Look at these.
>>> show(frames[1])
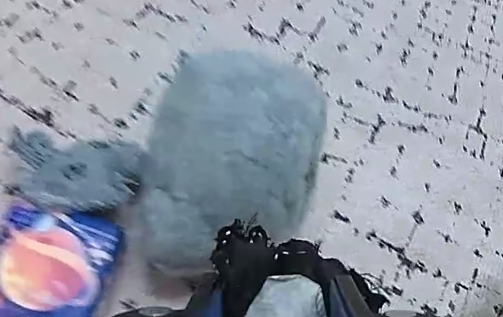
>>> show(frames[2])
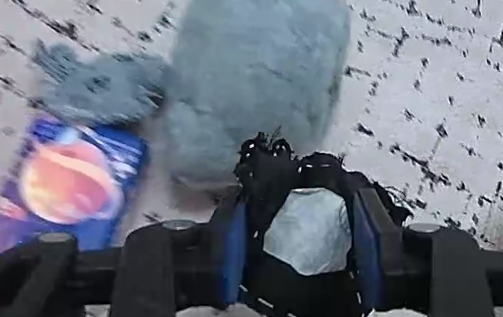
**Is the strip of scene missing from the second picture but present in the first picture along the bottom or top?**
Top.

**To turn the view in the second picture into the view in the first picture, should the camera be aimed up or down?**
Up.

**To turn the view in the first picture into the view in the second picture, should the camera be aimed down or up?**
Down.

